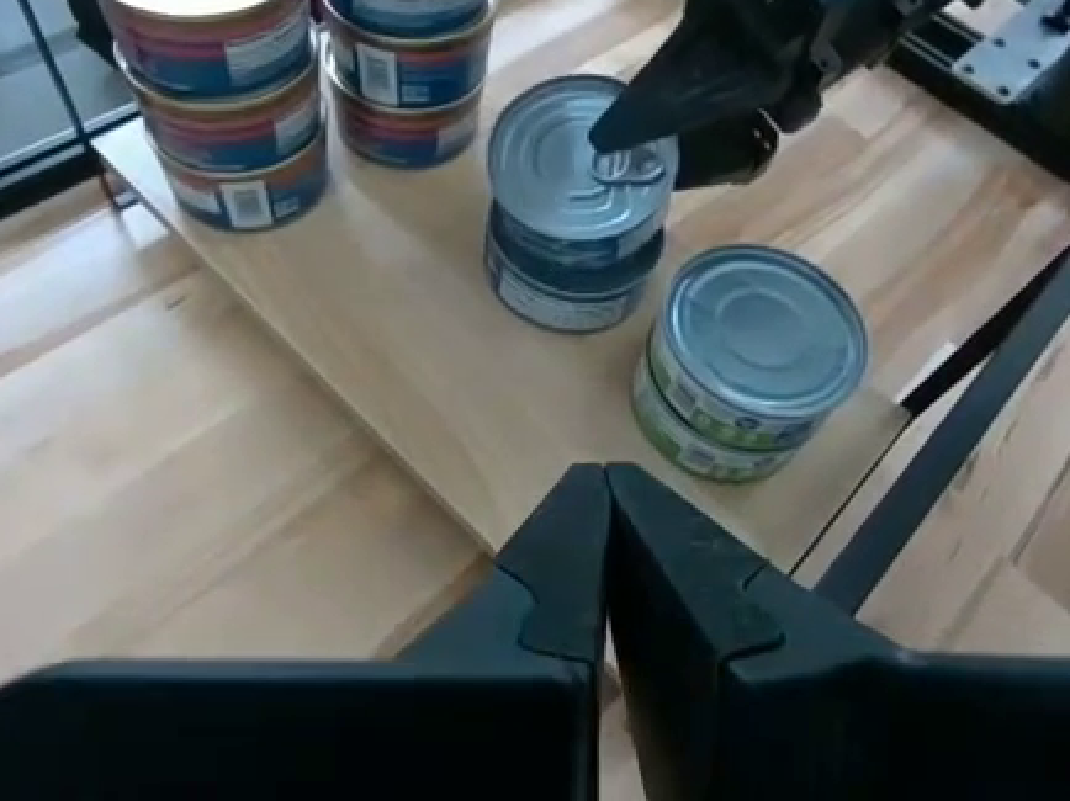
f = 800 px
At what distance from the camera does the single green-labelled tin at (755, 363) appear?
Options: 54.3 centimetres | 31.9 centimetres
31.9 centimetres
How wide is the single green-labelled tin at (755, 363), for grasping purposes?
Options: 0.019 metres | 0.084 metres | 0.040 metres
0.084 metres
